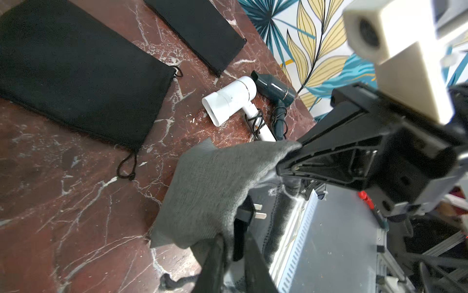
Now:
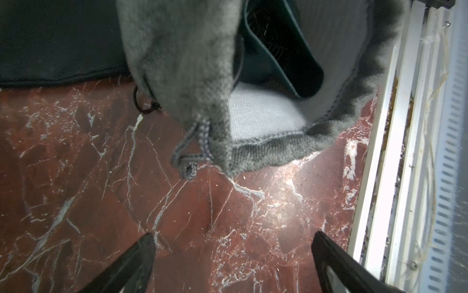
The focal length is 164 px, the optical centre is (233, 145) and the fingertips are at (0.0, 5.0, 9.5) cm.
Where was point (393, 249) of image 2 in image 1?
out of view
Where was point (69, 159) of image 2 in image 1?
[31, 184]
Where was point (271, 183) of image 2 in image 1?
[180, 269]
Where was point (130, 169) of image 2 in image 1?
[80, 216]
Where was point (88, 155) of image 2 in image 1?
[52, 189]
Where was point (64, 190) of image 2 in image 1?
[5, 209]
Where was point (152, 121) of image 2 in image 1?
[122, 186]
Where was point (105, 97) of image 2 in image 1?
[98, 151]
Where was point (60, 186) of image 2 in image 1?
[4, 204]
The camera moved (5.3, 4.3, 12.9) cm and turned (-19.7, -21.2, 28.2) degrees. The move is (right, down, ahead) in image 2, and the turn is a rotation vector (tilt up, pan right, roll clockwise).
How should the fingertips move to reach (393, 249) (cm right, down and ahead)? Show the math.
Match in image 1: out of view, so can't triangulate
Depth ≈ 21.4 cm
Right of the camera ≈ 20.9 cm
Down from the camera ≈ 12.7 cm
From the fingertips = (right, down, depth) - fingertips = (20.9, 12.7, 21.4) - (0.0, 5.0, 9.5) = (20.9, 7.7, 11.9) cm
Between the fingers? no
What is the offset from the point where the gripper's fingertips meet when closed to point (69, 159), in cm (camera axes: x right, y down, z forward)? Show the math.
Match in image 1: (31, 184)
Lens distortion: small
Without the rotation = (31, 184) rotated by (19.7, 21.2, -28.2) degrees = (162, 176)
Shift in x = 162 - 69 = 93 px
Pixels from centre = 162 - 233 = -71 px
Depth = (focal length × move right - pixels from centre × move ahead) / shift = (164 × 5.3 - (-71) × 12.9) / 93 = (869.2 - (-915.9)) / 93 = 1785.1 / 93 = 19.2 cm
Right of the camera ≈ -19.2 cm
Down from the camera ≈ 1.4 cm
From the fingertips = (right, down, depth) - fingertips = (-19.2, 1.4, 19.2) - (0.0, 5.0, 9.5) = (-19.2, -3.6, 9.7) cm
Between the fingers? no
